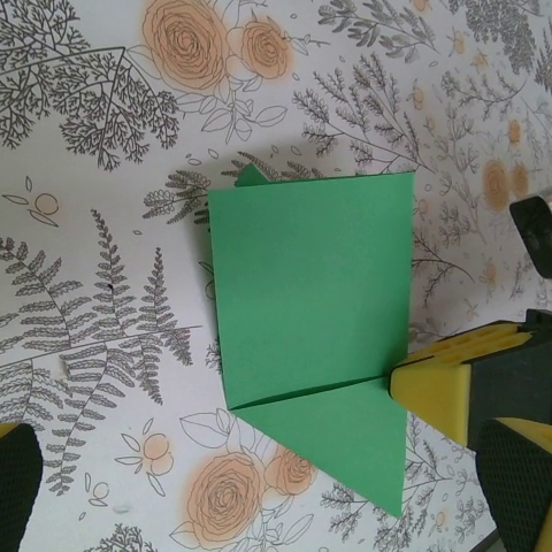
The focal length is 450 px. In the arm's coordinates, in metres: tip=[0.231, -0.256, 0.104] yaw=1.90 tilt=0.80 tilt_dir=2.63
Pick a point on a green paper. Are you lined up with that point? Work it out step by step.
Green paper: pixel (349, 430)
Going straight down, the gripper lands at: (110, 380)
Gap right in the image ≈ 0.112 m
Gap up in the image ≈ -0.036 m
Image right, in the arm's axes = (cos(yaw), sin(yaw)) = (cos(1.90), sin(1.90)) = (-0.323, 0.946)
Image up, in the arm's axes = (-sin(yaw), cos(yaw)) = (-0.946, -0.323)
Move = gap right * image right + gap up * image up = 0.112 * (-0.323, 0.946) + (-0.036) * (-0.946, -0.323) = (-0.002, 0.118) m
New position = tip + move = (0.231, -0.256) + (-0.002, 0.118) = (0.229, -0.138) m
Length of the move = sqrt((-0.002)^2 + 0.118^2) = 0.118 m
Lined up (within 0.02 m)? 0.118 >= 0.02, so no
